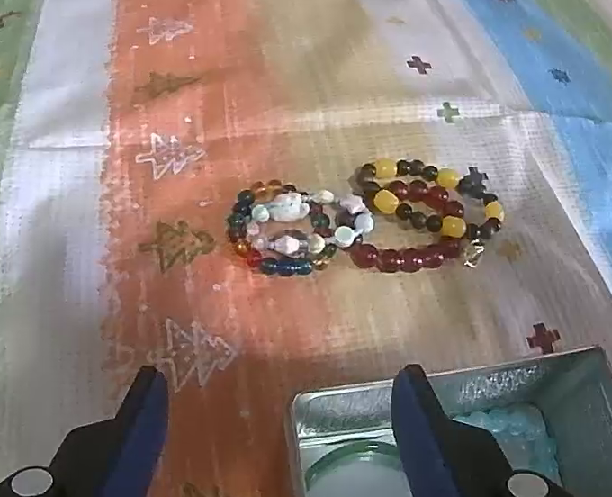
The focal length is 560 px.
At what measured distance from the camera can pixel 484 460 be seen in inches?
3.39

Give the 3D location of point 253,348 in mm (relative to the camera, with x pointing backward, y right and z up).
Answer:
(-268, -26, -49)

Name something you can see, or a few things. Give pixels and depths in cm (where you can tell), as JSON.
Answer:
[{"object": "pale blue bead bracelet", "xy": [517, 429]}, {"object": "open metal tin", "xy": [602, 424], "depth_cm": 20.9}]

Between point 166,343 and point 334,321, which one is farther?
point 334,321

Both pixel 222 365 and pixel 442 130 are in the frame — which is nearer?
pixel 222 365

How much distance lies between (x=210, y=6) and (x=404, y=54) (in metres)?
0.16

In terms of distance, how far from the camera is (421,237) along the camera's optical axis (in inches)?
12.61

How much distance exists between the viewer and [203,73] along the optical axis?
1.231 feet

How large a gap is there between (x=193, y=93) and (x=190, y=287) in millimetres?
152

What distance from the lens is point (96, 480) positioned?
0.08 m

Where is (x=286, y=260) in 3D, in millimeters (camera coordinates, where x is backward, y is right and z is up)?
(-300, -10, -7)

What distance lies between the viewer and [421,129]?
36.6 cm

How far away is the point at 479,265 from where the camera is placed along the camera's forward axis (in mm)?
313

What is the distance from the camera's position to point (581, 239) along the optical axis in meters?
0.33

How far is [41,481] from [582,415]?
22.8 cm

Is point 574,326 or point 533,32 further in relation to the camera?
point 533,32

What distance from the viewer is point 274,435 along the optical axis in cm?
24.4

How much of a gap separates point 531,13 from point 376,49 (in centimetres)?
20.8
